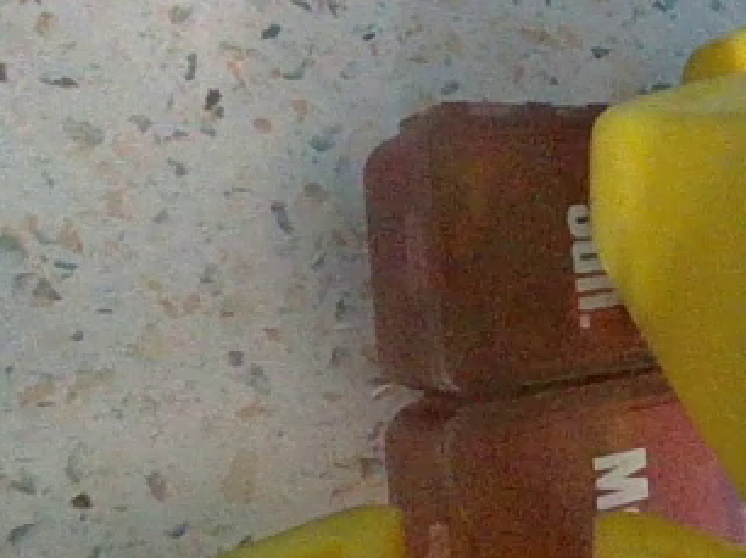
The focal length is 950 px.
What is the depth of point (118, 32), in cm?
9.7
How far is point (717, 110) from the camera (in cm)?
7.4
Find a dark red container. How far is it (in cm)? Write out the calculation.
Position in the image: (496, 298)
Edge pixels: (474, 105), (519, 386)
Apparent size = sqrt((519 - 474)**2 + (386 - 105)**2) = 285 px
Actual size ~ 2.8 cm
Depth = focal length * actual size / apparent size = 950 * 2.8 / 285 = 9.3 cm
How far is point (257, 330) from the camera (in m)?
0.102
